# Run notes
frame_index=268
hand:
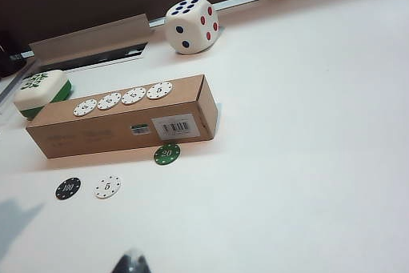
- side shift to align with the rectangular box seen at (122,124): 6.2 centimeters left
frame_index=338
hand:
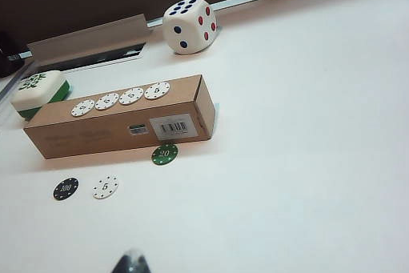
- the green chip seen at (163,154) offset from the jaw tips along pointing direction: 33.9 centimeters
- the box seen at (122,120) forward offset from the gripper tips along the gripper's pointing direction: 37.1 centimeters
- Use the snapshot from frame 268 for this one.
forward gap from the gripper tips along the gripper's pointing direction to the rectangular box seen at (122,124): 37.3 centimeters
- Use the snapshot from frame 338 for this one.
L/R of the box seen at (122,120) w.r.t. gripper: left
